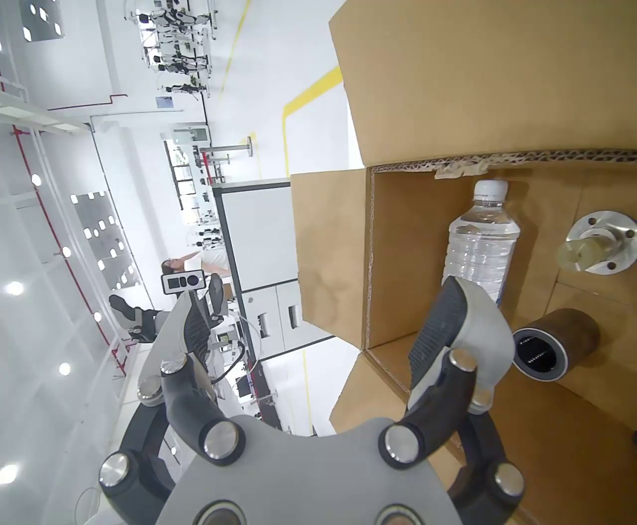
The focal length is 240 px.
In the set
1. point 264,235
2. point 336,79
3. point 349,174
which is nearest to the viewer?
point 349,174

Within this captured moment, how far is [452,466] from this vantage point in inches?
7.82

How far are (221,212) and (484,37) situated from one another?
735 millimetres

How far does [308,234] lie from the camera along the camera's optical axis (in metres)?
0.341

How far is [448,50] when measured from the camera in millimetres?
124

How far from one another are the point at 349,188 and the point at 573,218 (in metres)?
0.220

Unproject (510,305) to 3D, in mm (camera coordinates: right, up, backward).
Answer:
(245, -44, -288)

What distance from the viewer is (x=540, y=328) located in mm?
205

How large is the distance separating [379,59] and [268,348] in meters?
0.993

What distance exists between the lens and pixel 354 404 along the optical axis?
31.3cm

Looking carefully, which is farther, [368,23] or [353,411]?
[353,411]

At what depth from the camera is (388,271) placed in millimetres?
290

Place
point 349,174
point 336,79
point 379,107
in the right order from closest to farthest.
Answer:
point 379,107 < point 349,174 < point 336,79

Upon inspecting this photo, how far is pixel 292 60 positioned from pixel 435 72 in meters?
2.388

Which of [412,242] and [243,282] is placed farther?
[243,282]

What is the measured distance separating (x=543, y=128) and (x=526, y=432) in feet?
0.810

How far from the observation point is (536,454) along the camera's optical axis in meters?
0.186

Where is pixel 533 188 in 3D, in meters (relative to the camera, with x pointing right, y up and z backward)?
(0.233, 0.086, -0.237)

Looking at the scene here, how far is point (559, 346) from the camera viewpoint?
18.8cm

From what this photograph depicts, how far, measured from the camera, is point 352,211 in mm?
274

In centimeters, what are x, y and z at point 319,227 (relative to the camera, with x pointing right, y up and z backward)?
(1.0, 5.3, -32.4)

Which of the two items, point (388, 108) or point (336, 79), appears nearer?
point (388, 108)

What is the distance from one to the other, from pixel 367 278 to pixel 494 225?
14.4cm
